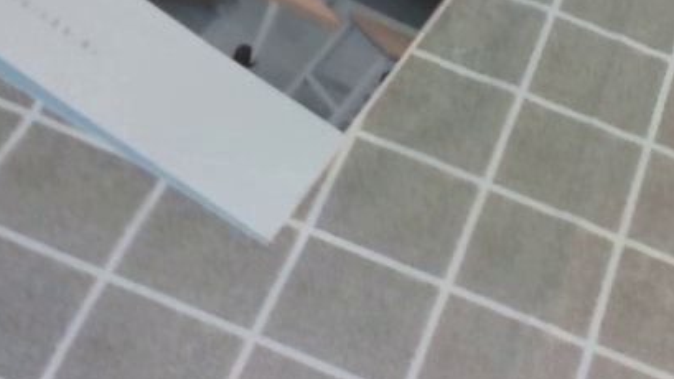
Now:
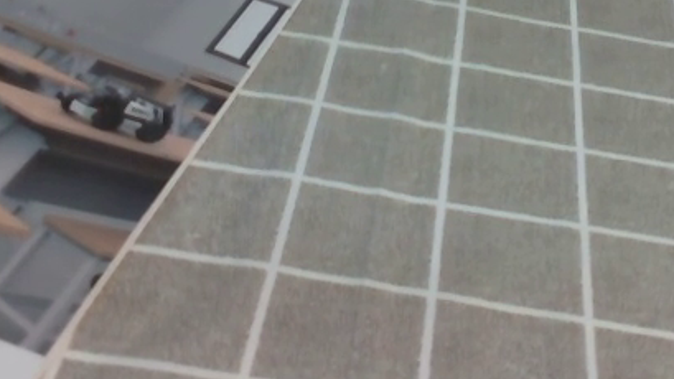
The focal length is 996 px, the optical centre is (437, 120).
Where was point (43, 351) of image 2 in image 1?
[343, 129]
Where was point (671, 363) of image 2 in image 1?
out of view
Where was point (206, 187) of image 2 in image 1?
[476, 6]
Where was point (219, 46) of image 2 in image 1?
out of view
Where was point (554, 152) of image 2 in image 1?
out of view
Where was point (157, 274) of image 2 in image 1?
[430, 80]
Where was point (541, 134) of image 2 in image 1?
out of view
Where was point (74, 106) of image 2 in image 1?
out of view
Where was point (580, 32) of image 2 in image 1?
out of view
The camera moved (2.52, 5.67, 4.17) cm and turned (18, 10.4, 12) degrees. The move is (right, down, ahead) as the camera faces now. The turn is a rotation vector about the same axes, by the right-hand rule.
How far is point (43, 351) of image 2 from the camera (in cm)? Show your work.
Match in image 1: (343, 129)
Lens distortion: small
Without the rotation = (343, 129) rotated by (-18, -10.4, -12) degrees = (183, 500)
Disparity in y = 500 - 351 = 149 px
Pixels from centre = 500 - 120 = 380 px
Depth = (focal length × move down - pixels from centre × move ahead) / disparity = (996 × 5.67 - 380 × 4.17) / 149 = (5647.32 - 1584.6) / 149 = 4062.72 / 149 = 27.3 cm
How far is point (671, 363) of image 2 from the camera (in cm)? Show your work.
Match in image 1: out of view, so can't triangulate
Depth ≈ 30.1 cm
